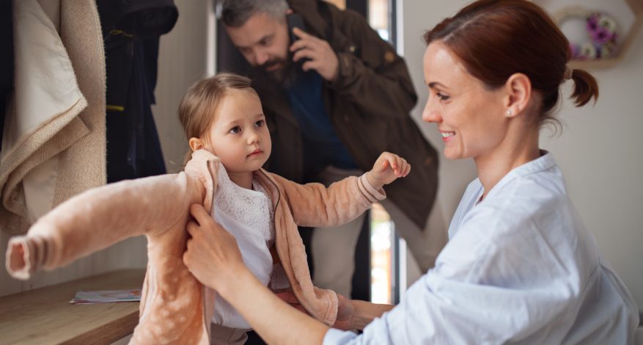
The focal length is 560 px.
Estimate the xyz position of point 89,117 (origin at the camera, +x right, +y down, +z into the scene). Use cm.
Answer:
(-61, -14, 146)

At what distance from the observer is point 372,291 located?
2.90 m

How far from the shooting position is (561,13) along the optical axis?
115 inches

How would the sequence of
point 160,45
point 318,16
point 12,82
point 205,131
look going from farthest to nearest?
point 318,16 > point 160,45 > point 12,82 > point 205,131

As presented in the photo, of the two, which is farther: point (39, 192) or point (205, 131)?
point (39, 192)

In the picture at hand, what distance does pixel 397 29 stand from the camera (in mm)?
2963

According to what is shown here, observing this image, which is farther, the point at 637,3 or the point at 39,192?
the point at 637,3

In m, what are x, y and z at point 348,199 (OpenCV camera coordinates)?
(0.06, 0.06, 1.28)

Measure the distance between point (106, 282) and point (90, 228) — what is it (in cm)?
124

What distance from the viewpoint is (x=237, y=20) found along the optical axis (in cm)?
272

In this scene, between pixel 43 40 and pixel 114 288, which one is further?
pixel 114 288

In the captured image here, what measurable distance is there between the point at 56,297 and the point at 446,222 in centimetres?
198

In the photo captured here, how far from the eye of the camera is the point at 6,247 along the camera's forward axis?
4.93ft

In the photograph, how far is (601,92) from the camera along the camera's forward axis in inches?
117

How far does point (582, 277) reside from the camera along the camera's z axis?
916 mm

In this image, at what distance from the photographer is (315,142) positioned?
2814mm

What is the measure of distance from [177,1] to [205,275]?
1.89 m

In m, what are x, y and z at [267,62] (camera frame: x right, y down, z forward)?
(-0.27, -0.54, 2.73)

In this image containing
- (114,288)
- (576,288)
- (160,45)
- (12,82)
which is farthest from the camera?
(160,45)

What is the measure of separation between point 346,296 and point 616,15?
2.09 metres

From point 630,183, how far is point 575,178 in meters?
0.30

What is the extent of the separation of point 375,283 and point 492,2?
2.08 meters

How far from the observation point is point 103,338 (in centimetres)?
121
